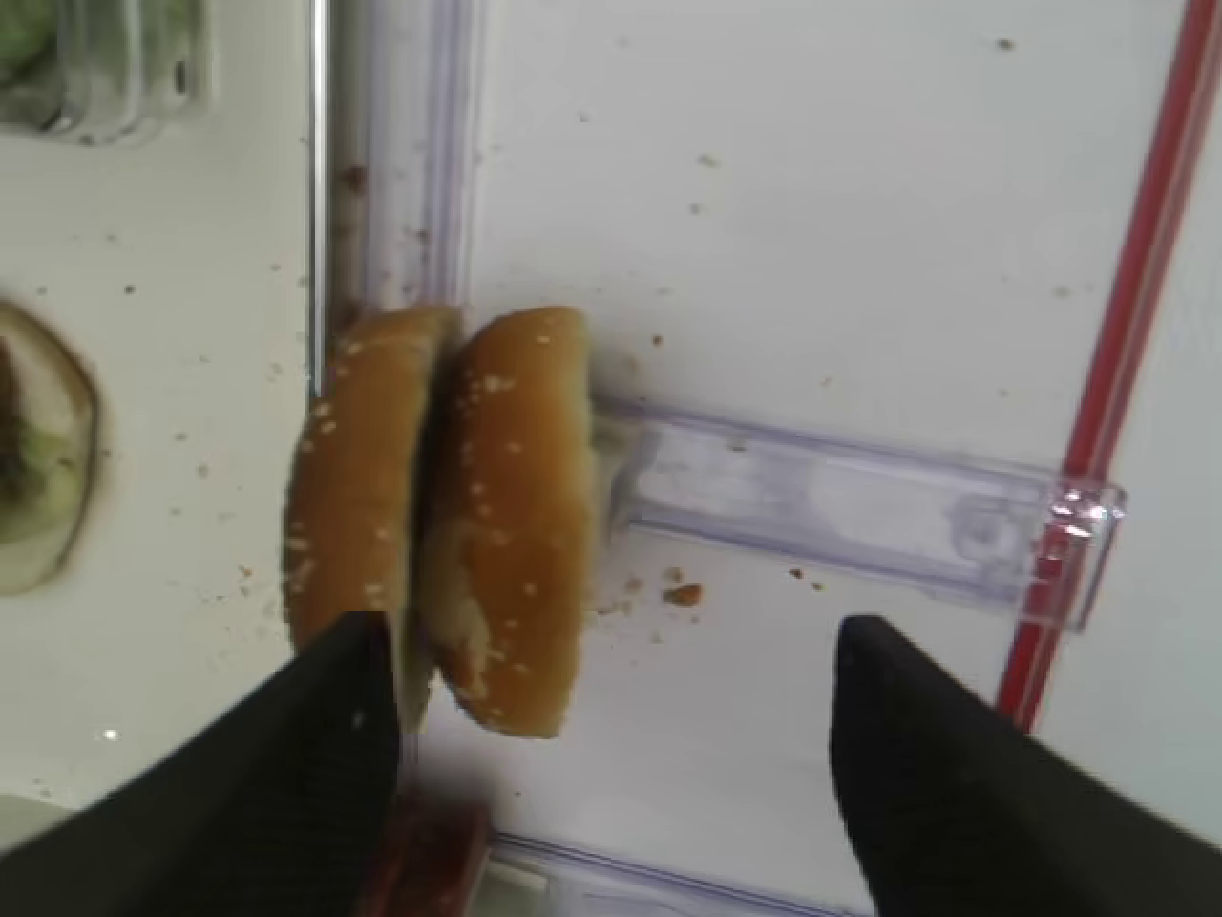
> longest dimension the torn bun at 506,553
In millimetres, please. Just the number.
79
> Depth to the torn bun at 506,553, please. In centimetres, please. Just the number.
16.4
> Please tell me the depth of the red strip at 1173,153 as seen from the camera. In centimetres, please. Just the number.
20.5
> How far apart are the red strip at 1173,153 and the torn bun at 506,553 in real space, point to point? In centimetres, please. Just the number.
16.8
